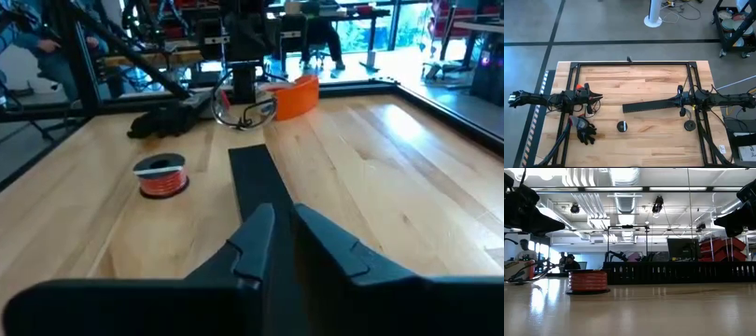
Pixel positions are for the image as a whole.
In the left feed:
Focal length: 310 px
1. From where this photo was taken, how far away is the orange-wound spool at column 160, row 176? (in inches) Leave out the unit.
15
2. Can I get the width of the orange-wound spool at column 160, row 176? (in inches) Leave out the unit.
2
